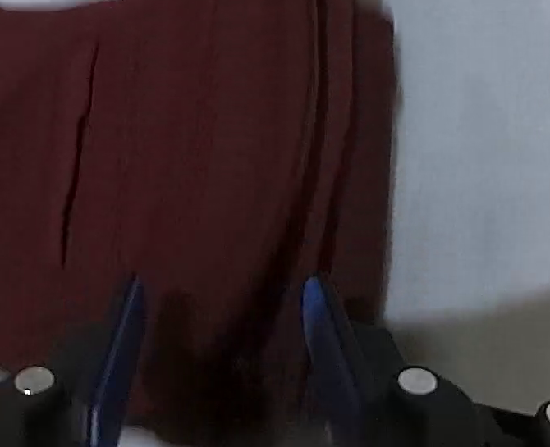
How do the point at (339, 389) and the point at (457, 203) compare, which is closer to the camera?
point at (339, 389)
How far into the scene is the point at (470, 202), counting from the camera? Answer in millimeters. A rough figure will do.
176
Need depth of the point at (471, 353) from the camera. Answer in millimeters. A rough figure will do.
169
I'm wondering how far the point at (451, 56) is from the point at (470, 202). Answer in millimeters. A rough figure will do.
59
The point at (471, 353) from the point at (396, 218), distance? Answer in millimeters. A rough figure will do.
58
How much is the distance from the point at (339, 389) to the point at (457, 203)? Answer in millimeters. A rough figure will do.
113
